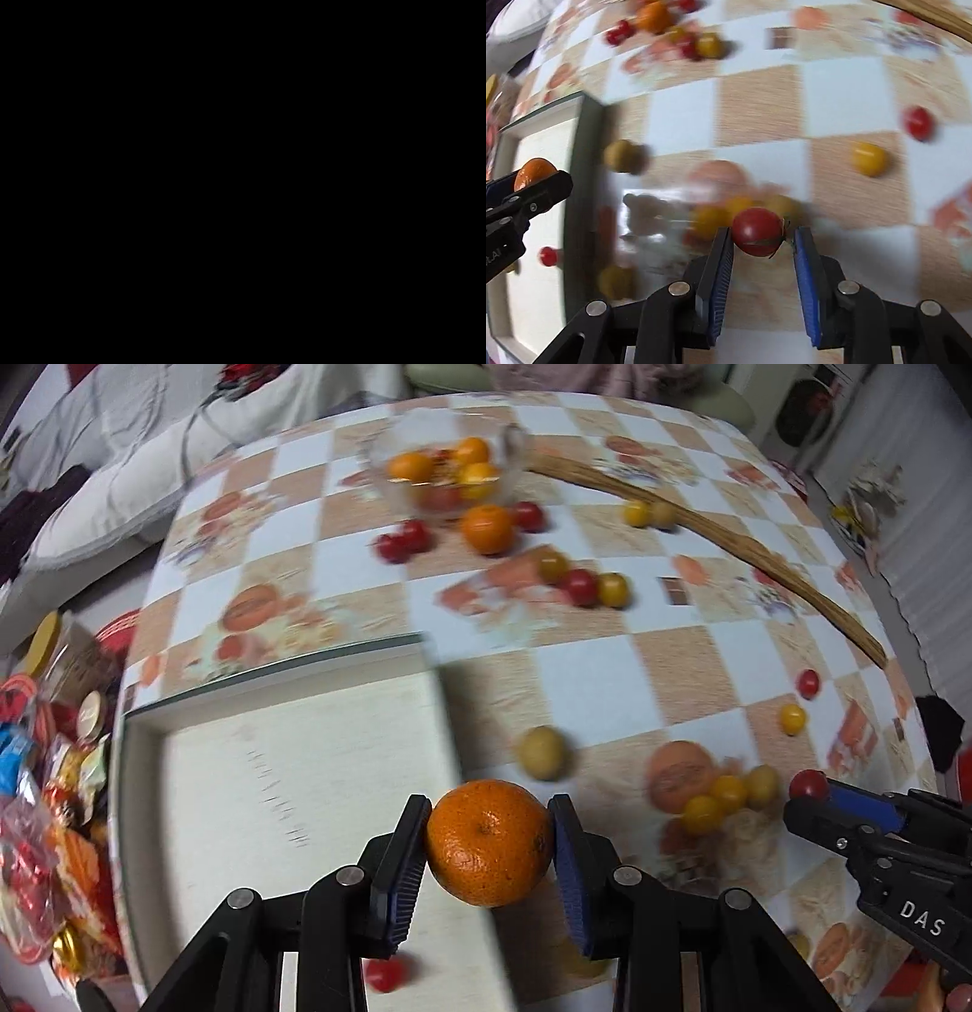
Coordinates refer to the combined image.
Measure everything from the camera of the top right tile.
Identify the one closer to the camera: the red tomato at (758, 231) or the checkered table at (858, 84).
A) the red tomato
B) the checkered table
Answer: A)
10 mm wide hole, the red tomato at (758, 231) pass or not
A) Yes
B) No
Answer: B)
